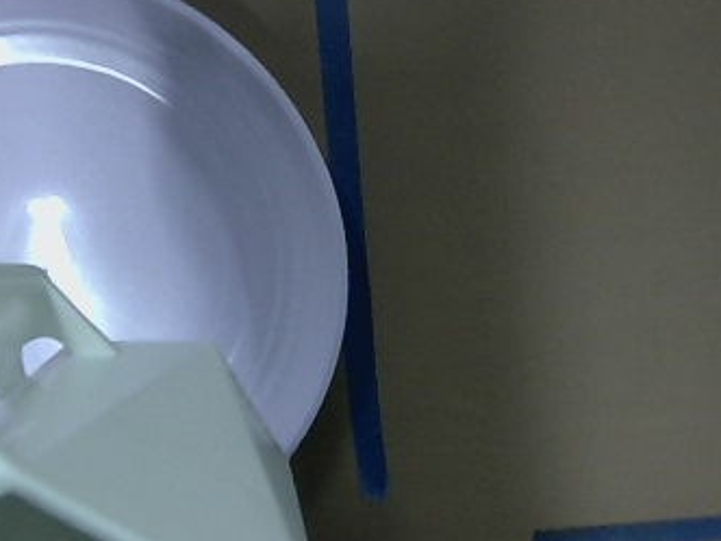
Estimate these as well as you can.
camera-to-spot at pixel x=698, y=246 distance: 348 millimeters.
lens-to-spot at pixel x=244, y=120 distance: 313 millimeters.
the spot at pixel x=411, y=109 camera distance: 327 millimeters.
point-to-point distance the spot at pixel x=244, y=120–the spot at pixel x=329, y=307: 65 millimeters.
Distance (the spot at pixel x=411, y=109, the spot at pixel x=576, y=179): 59 millimeters.
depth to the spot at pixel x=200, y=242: 328 millimeters.
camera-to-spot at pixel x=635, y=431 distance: 363 millimeters.
